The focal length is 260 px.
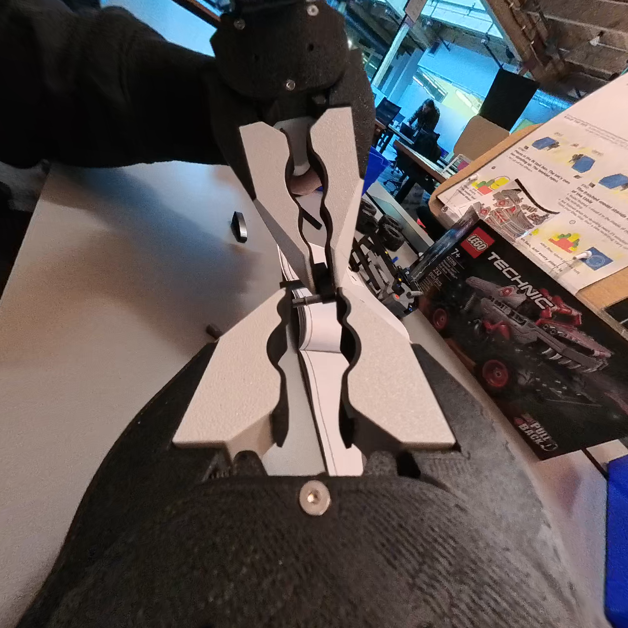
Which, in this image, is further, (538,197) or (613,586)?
(538,197)

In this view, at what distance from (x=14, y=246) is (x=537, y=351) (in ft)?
1.58

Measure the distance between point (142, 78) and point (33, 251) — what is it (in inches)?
5.51

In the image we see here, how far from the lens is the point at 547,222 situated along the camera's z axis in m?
0.41

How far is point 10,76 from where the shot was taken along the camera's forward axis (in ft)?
0.56

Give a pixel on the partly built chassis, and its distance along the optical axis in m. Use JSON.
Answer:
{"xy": [380, 271], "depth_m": 0.368}

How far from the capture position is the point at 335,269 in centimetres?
15.3

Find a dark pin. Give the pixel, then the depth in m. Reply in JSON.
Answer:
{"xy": [212, 329], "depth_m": 0.197}

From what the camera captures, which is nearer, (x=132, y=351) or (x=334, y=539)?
(x=334, y=539)

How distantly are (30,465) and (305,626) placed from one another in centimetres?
14.6

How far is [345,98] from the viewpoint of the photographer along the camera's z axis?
14.8cm

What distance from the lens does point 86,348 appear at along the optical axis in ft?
0.51

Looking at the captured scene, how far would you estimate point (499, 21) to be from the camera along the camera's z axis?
449.1 centimetres

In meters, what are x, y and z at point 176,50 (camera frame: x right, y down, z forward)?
(-0.096, -0.184, 0.184)

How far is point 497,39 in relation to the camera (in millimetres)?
4766

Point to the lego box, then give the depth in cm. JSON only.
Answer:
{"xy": [526, 322], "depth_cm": 30.5}

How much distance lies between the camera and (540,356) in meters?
0.30

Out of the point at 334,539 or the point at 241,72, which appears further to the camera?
the point at 241,72

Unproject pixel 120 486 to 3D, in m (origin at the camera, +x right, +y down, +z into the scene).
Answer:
(-0.040, 0.036, 0.054)

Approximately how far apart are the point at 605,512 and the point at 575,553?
11.3cm
